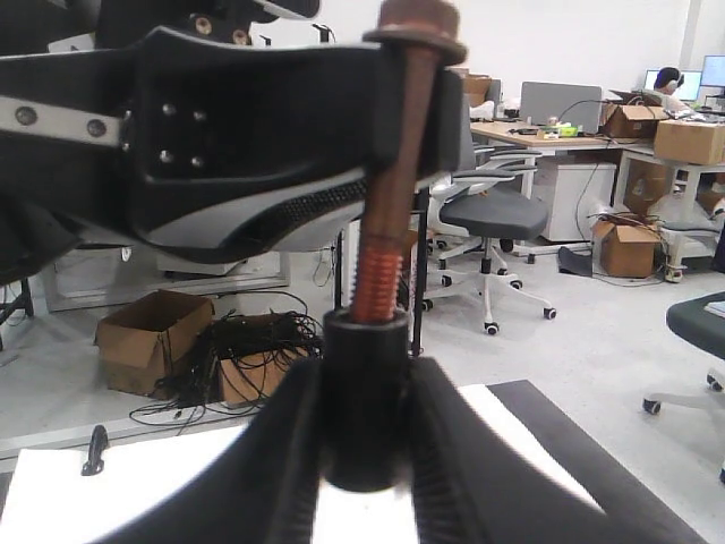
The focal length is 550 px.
How do point 581,27 and the black sleeve at 363,387 compare, which is closer to the camera? Reply in plain English.
=> The black sleeve at 363,387 is closer to the camera.
The bolt at 395,170 — depth? Reply in plain English.
=> I'd estimate 0.10 m.
From the viewpoint of this shot, is point 605,219 under 2.3 m away?
=> no
Depth reading at point 6,400? Reply in plain English.
=> 2.01 m.
